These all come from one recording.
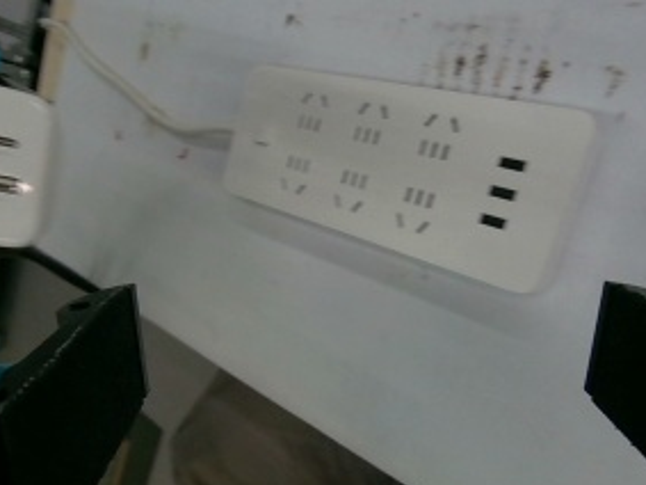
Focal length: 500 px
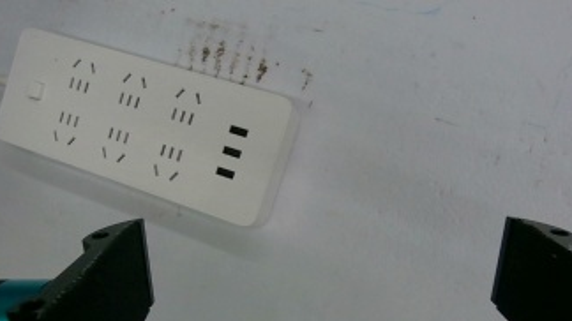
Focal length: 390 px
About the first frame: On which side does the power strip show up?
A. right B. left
A
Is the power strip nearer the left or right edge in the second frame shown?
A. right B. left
B
